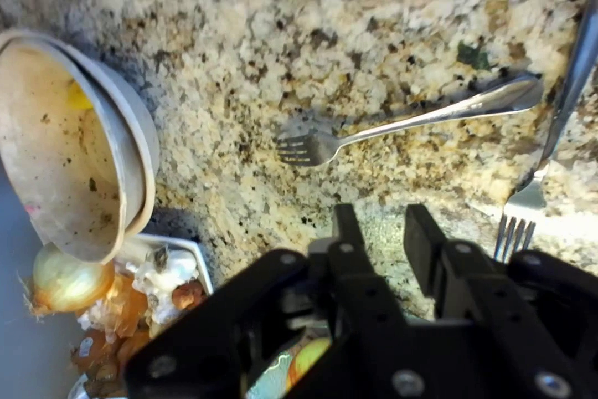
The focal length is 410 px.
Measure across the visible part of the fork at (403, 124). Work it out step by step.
True span ≈ 20.1 cm
Opposite edges: (280, 156), (543, 89)
Apparent span = √((543 - 280)² + (156 - 89)²) = 271 px
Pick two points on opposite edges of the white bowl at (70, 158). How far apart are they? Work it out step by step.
True span ≈ 19.8 cm
Opposite edges: (6, 41), (119, 246)
Apparent span = √((119 - 6)² + (246 - 41)²) = 234 px
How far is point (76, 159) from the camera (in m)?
0.445
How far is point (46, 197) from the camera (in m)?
0.437
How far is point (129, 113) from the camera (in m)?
0.327
